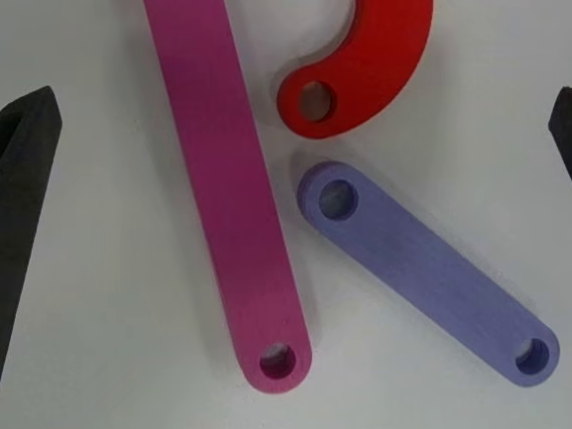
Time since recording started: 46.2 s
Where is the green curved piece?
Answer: The curved piece is at the top, but it is red, not green.
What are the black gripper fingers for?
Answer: Grasping and holding objects
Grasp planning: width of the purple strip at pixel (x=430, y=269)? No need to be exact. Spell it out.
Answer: Two centimetres.
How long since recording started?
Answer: It has been 46.2 s since recording started.
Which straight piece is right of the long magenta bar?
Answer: The shorter purple bar
